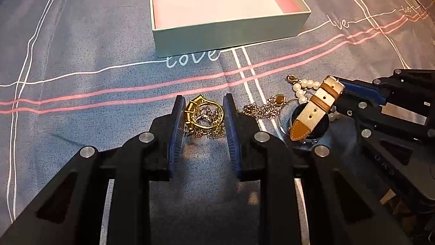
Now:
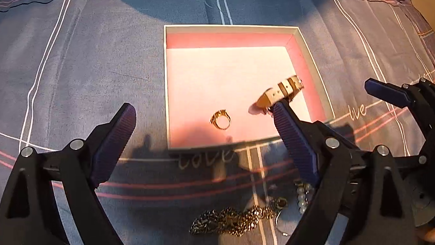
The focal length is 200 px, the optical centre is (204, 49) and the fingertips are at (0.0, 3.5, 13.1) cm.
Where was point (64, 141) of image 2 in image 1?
[59, 68]
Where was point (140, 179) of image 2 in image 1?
[131, 82]
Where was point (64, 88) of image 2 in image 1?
[62, 27]
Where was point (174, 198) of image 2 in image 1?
[164, 96]
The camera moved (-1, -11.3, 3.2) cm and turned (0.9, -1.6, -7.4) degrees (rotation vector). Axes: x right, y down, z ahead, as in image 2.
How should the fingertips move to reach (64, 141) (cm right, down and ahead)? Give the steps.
Match in image 1: (59, 68)
Lens distortion: too large to triangulate
Estimated depth ≈ 18.5 cm
Right of the camera ≈ -17.7 cm
Down from the camera ≈ 11.6 cm
Offset = (right, down, depth) - fingertips = (-17.7, 11.6, 18.5) - (0.0, 3.5, 13.1) = (-17.7, 8.1, 5.4) cm
Between the fingers? no
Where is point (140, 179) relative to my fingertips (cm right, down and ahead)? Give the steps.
Match in image 1: (131, 82)
Lens distortion: too large to triangulate
Estimated depth ≈ 17.6 cm
Right of the camera ≈ -7.0 cm
Down from the camera ≈ 14.2 cm
Offset = (right, down, depth) - fingertips = (-7.0, 14.2, 17.6) - (0.0, 3.5, 13.1) = (-7.0, 10.7, 4.5) cm
Between the fingers? no
